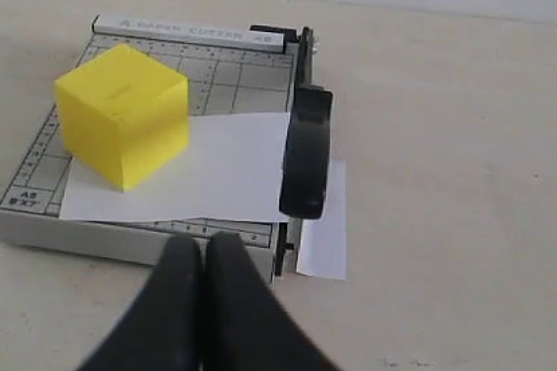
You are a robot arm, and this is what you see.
**Question:** To move the yellow cube @ column 124, row 114 closer to the middle of the picture, which way would it have to go, left or right?
**Answer:** right

**Question:** Moving the yellow cube @ column 124, row 114 which way, left or right, would make it less off-centre in the picture?
**Answer:** right

